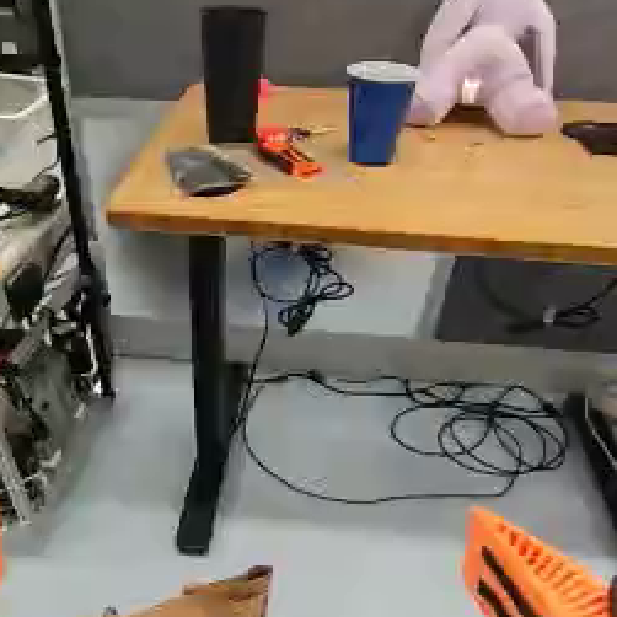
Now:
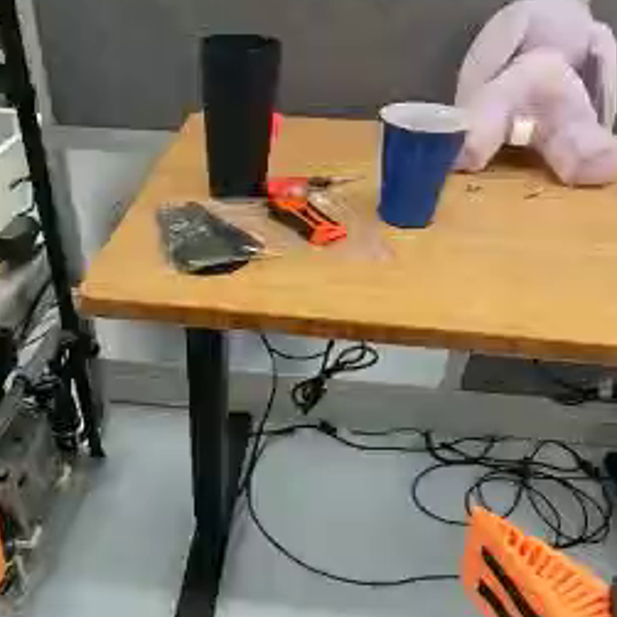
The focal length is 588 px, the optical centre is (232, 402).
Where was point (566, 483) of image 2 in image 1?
[529, 421]
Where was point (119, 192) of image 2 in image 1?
[126, 155]
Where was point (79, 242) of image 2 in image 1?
[92, 201]
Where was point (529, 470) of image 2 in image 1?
[496, 411]
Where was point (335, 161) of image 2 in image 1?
[313, 118]
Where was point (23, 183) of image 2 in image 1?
[49, 140]
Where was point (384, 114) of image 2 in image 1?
[350, 70]
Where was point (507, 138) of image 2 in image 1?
[458, 98]
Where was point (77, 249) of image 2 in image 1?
[91, 207]
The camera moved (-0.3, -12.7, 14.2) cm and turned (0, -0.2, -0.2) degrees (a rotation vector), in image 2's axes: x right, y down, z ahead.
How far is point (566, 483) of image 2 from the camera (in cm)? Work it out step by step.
In image 1: (529, 421)
Lens distortion: small
With the camera's turn undone = (529, 421) rotated by (0, 0.2, 0.2) degrees = (532, 422)
Shift in y = 422 - 483 = -61 px
Pixels from centre = 422 - 402 = 20 px
Depth = (focal length × move down - pixels from centre × move ahead) / shift = (588 × (-12.7) - 20 × 14.2) / (-61) = (-7467.6 - 284) / (-61) = -7751.6 / (-61) = 127.1 cm
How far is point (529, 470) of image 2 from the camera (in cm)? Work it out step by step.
In image 1: (496, 411)
Lens distortion: small
With the camera's turn undone = (496, 411) rotated by (0, 0.2, 0.2) degrees = (498, 412)
Shift in y = 412 - 470 = -58 px
Pixels from centre = 412 - 402 = 10 px
Depth = (focal length × move down - pixels from centre × move ahead) / shift = (588 × (-12.7) - 10 × 14.2) / (-58) = (-7467.6 - 142) / (-58) = -7609.6 / (-58) = 131.2 cm
